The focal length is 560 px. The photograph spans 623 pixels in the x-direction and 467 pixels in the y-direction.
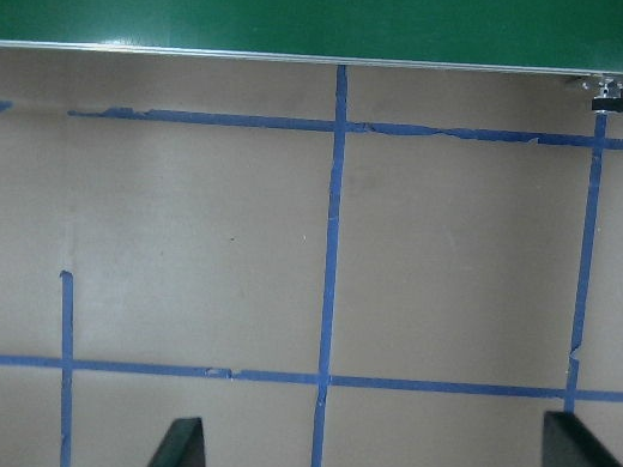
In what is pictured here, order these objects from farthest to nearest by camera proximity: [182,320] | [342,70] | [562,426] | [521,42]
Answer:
[182,320] → [342,70] → [521,42] → [562,426]

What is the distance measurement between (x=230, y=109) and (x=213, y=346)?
0.733ft

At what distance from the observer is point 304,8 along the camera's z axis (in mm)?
429

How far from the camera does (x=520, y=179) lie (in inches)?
19.99

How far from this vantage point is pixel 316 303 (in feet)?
1.73

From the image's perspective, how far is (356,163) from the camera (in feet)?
1.68

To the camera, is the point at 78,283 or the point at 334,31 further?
the point at 78,283

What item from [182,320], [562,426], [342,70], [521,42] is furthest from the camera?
[182,320]

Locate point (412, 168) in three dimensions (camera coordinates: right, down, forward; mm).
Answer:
(93, -60, 510)

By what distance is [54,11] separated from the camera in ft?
1.43

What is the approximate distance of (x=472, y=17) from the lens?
1.395 feet

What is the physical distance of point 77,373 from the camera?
54.4 centimetres

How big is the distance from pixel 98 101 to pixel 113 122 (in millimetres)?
23

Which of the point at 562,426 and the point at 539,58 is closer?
the point at 562,426

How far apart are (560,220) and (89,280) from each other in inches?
17.49

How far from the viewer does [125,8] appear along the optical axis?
434mm

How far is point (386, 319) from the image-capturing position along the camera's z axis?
0.53 metres

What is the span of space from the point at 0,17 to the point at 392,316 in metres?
0.41

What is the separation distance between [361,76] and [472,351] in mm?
278

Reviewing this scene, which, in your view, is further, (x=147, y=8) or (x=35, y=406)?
(x=35, y=406)

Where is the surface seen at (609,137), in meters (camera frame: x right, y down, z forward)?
(0.272, -0.088, 0.500)

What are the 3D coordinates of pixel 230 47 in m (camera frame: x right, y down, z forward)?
(-0.063, -0.145, 0.432)

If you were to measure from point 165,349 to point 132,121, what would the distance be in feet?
0.71
